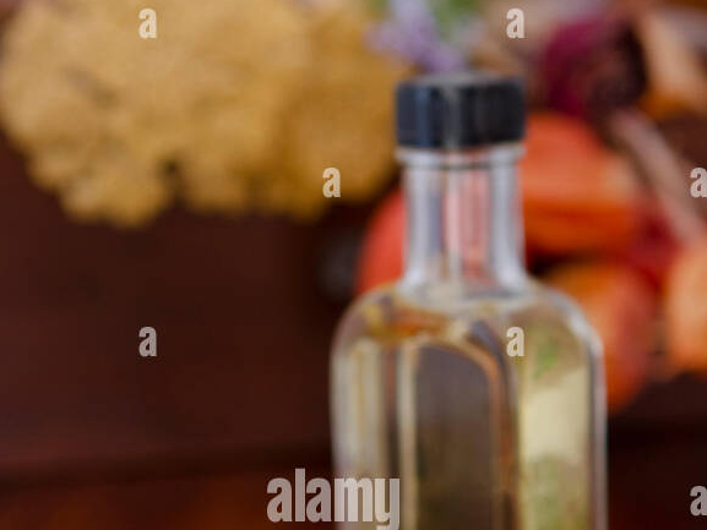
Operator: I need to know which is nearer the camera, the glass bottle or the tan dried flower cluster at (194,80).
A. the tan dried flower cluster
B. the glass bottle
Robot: B.
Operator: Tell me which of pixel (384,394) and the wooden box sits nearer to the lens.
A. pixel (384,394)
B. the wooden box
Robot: A.
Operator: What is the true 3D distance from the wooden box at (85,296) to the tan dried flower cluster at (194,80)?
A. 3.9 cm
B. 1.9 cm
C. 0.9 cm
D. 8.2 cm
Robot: D.
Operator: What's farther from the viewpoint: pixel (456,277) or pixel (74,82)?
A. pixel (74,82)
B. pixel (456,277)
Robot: A.
